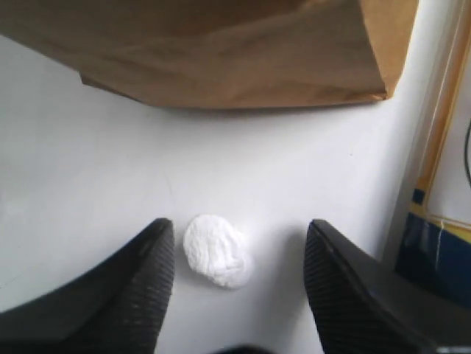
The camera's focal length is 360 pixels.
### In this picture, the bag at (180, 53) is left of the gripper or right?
Left.

